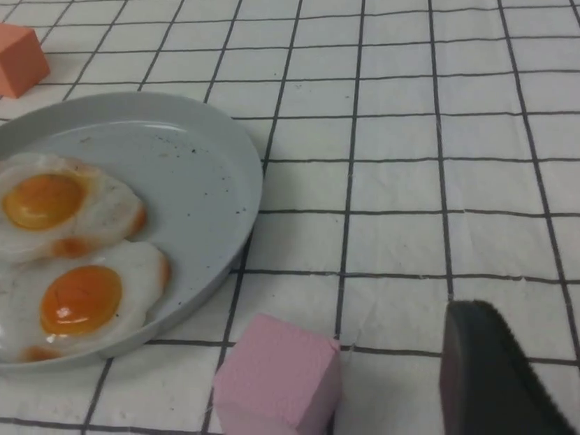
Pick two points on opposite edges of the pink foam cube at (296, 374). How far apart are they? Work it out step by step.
True size ≈ 4.5 cm
Edge pixels: (216, 374), (340, 374)
Size in the image = 340 - 216 = 124 px
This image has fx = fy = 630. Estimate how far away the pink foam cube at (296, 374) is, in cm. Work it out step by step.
Distance = focal length · true size / size in the image = 630 · 4.5 / 124 = 22.9 cm
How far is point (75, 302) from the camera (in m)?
0.28
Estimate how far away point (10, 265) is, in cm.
30.9
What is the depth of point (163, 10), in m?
0.49
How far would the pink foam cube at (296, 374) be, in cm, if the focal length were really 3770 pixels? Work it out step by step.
Distance = focal length · true size / size in the image = 3770 · 4.5 / 124 = 136.8 cm
